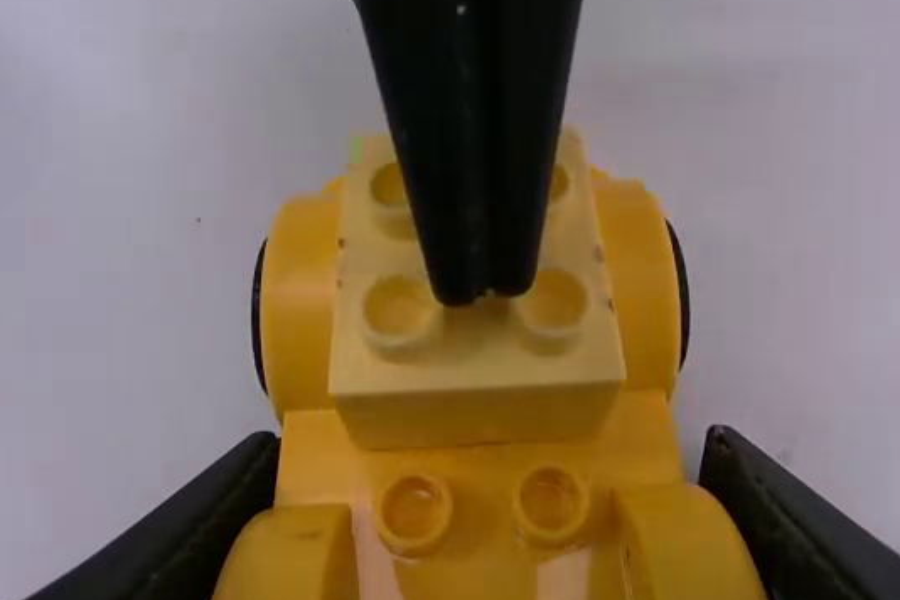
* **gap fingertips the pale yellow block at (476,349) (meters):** 0.03
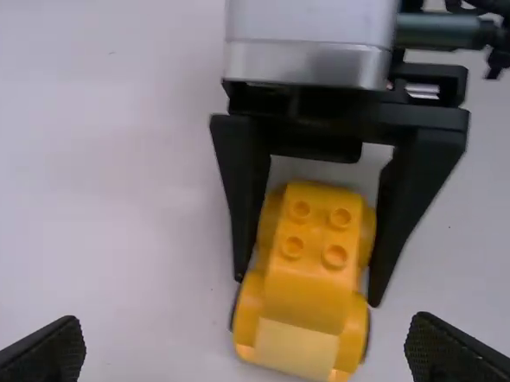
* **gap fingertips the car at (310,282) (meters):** 0.05
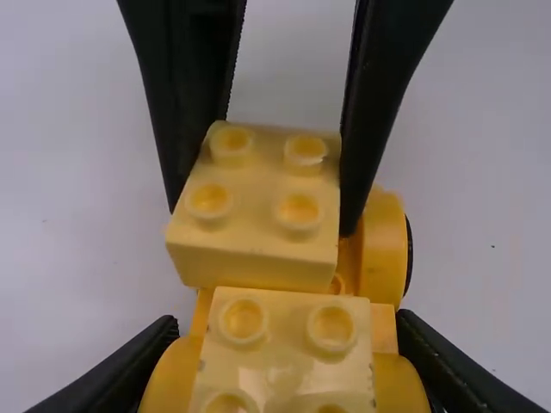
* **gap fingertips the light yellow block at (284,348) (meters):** 0.03
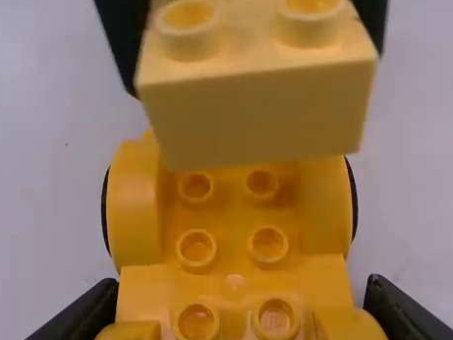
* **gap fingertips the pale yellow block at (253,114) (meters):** 0.06
